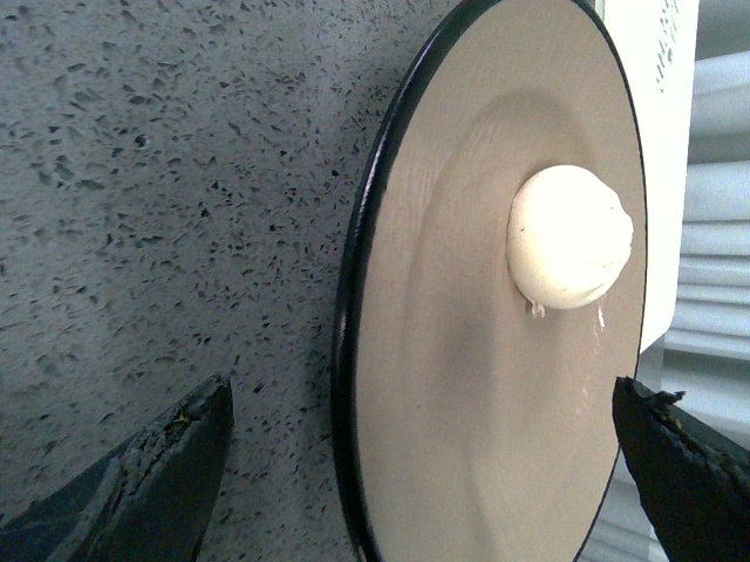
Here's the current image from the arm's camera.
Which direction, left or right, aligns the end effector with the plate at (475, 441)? right
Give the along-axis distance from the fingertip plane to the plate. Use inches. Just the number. 2.1
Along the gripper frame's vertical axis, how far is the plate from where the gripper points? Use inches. down 3.0
